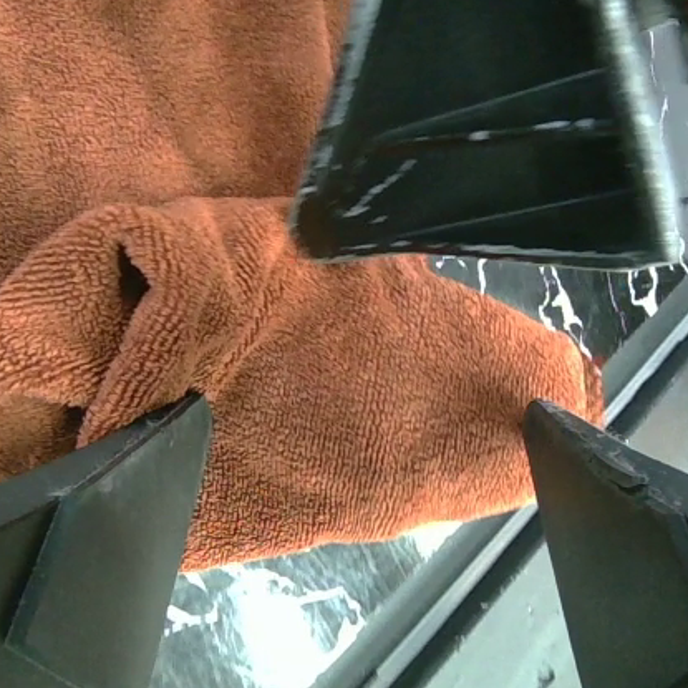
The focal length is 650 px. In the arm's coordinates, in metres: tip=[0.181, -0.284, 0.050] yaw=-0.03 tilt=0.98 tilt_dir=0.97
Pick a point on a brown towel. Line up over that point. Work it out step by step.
Brown towel: pixel (116, 90)
Going straight down, the gripper lands at: (363, 419)
Error right in the image: about -0.041 m
Error up in the image: about 0.074 m
Image right, in the arm's axes = (cos(yaw), sin(yaw)) = (cos(-0.03), sin(-0.03)) = (1.000, -0.030)
Image up, in the arm's axes = (-sin(yaw), cos(yaw)) = (0.030, 1.000)
Move = error right * image right + error up * image up = -0.041 * (1.000, -0.030) + 0.074 * (0.030, 1.000) = (-0.039, 0.075) m
New position = tip + move = (0.181, -0.284) + (-0.039, 0.075) = (0.142, -0.209) m
Distance to move = sqrt((-0.039)^2 + 0.075^2) = 0.085 m
Lined up to begin with (within 0.02 m)? 0.085 >= 0.02, so no
